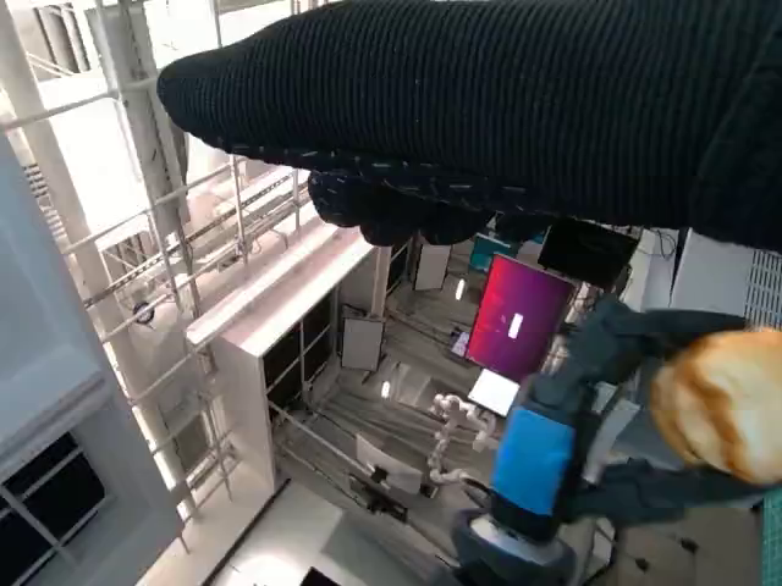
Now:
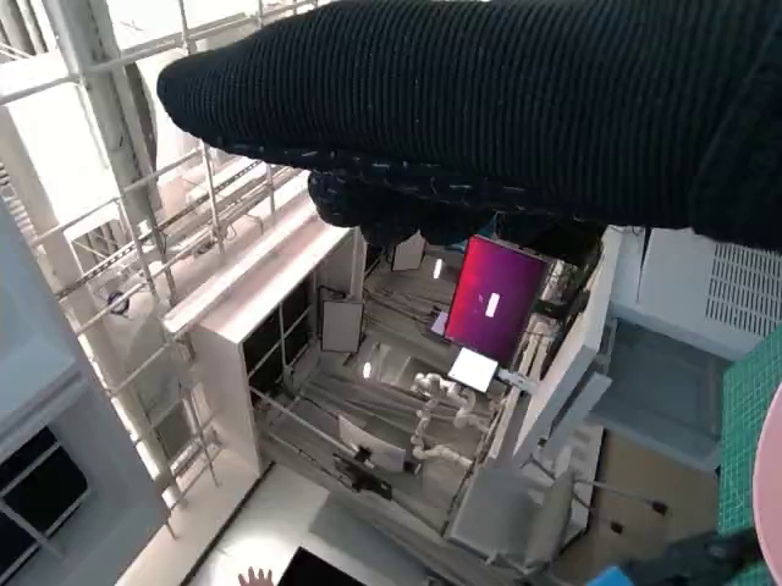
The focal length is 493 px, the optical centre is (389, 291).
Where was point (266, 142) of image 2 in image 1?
on the gripper
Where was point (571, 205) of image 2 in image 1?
on the gripper
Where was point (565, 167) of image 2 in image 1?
on the gripper
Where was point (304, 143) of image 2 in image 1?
on the gripper
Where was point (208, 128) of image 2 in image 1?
on the gripper
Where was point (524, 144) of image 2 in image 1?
on the gripper
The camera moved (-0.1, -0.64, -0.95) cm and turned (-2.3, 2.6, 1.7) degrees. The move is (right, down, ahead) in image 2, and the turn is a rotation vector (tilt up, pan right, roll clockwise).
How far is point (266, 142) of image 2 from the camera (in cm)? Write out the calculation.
Match in image 1: it moves with the camera, so can't triangulate
Depth by eye ≈ 7.8 cm
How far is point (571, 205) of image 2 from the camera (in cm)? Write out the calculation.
Match in image 1: it moves with the camera, so can't triangulate
Depth by eye ≈ 6.4 cm
